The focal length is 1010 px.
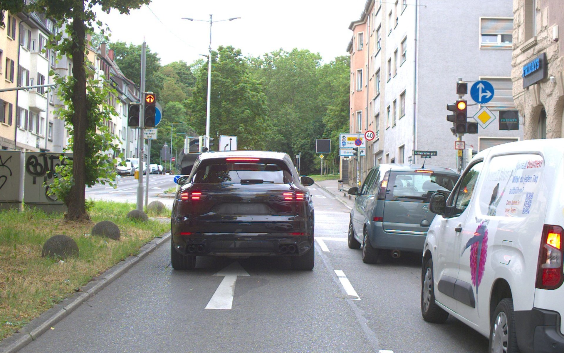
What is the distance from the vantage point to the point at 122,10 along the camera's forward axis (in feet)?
67.0

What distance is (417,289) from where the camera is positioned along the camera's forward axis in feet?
41.6

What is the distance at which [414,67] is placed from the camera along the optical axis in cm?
5017

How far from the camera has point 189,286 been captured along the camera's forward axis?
12.3 metres

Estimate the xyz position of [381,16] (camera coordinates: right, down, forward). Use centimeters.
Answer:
(691, -1062, 6868)

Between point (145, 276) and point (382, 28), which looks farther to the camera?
point (382, 28)

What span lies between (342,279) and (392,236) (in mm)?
2171

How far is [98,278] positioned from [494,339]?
19.4ft

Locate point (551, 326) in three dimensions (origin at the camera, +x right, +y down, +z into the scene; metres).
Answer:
(1.69, 0.95, 6.28)

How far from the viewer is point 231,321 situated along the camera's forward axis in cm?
963

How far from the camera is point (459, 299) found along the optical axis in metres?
8.56

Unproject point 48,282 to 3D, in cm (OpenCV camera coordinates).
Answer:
(-256, 120, 1113)

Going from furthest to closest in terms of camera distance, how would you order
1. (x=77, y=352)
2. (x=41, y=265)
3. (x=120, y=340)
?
(x=41, y=265)
(x=120, y=340)
(x=77, y=352)

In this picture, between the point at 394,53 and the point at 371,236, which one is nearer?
the point at 371,236

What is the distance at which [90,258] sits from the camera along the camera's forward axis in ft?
43.5

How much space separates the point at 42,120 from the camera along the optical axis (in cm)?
7812

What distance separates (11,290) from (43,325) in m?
1.43

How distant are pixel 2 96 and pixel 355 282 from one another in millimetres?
56866

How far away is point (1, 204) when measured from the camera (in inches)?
844

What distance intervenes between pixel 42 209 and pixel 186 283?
285 inches

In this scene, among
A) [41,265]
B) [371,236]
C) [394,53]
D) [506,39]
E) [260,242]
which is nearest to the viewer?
[41,265]

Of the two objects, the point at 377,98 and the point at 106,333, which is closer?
the point at 106,333

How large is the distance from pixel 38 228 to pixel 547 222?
12.5 metres
